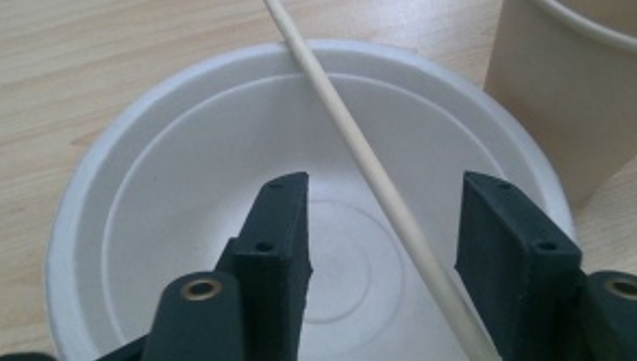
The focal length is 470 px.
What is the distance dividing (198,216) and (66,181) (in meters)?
0.07

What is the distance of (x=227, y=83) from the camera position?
0.16 metres

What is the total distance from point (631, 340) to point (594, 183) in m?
0.12

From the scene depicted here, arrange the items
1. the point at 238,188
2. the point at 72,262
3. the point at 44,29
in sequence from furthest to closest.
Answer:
the point at 44,29, the point at 238,188, the point at 72,262

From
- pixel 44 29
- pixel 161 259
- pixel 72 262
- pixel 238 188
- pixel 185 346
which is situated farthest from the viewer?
pixel 44 29

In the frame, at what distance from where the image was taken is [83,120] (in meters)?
0.20

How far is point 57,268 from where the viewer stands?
0.370 ft

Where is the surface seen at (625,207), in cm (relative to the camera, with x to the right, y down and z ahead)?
(11.9, 1.1, 17.7)

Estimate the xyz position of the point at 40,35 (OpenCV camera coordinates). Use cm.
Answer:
(-13.5, -7.0, 23.4)

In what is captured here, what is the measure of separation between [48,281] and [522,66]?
13.5 cm

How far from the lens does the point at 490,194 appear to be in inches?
3.53

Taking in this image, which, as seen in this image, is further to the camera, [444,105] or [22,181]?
[22,181]

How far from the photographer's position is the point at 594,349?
6.2 cm

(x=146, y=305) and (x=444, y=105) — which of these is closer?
(x=146, y=305)

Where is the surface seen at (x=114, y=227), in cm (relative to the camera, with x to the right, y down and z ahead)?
(-5.5, 1.3, 12.9)

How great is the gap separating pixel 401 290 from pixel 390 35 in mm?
136

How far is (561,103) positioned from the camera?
13.0cm

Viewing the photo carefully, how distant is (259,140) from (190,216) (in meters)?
0.04

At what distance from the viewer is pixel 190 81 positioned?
150 mm

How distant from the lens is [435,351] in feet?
0.45

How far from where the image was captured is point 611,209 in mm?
176

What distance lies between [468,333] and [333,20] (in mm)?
195
